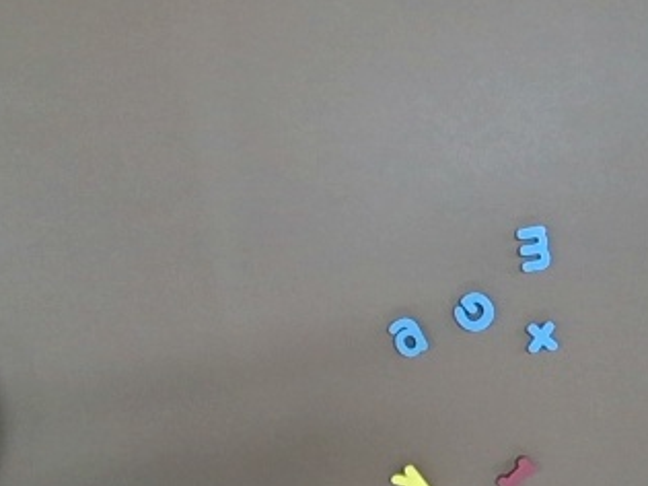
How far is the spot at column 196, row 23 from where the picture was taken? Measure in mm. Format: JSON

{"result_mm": 671}

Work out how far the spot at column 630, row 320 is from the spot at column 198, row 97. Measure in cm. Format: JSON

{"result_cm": 40.6}

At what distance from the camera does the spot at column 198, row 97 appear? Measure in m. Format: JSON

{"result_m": 0.673}

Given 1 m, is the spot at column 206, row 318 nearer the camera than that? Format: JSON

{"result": true}

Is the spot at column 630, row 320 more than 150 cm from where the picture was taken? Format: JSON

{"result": false}

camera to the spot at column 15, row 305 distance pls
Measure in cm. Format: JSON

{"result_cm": 69.0}

